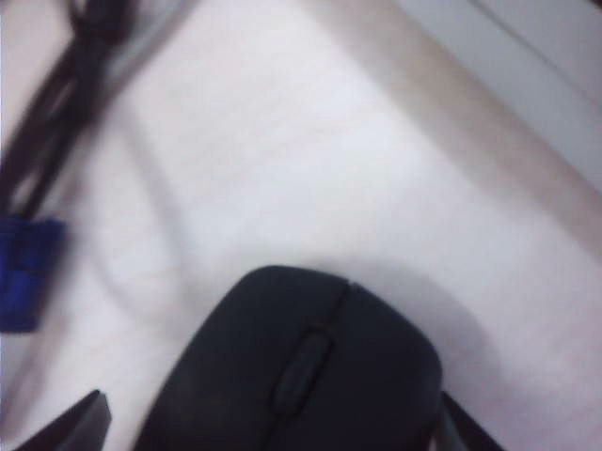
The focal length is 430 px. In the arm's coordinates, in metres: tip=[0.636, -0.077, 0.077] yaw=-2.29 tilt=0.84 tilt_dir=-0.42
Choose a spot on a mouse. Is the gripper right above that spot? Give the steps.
Mouse: pixel (302, 362)
Going straight down, the gripper lands at: (267, 397)
Error right in the image ≈ 0.010 m
Error up in the image ≈ 0.009 m
Image right, in the arm's axes = (cos(yaw), sin(yaw)) = (cos(-2.29), sin(-2.29)) = (-0.659, -0.752)
Image up, in the arm's axes = (-sin(yaw), cos(yaw)) = (0.752, -0.659)
Move = error right × image right + error up × image up = 0.010 × (-0.659, -0.752) + 0.009 × (0.752, -0.659) = (0.000, -0.013) m
Target = tip + move = (0.636, -0.077) + (0.000, -0.013) = (0.636, -0.090) m
Length of the move = √(0.000² + (-0.013)²) = 0.013 m
Lined up (within 0.02 m)? 0.013 < 0.02, so yes
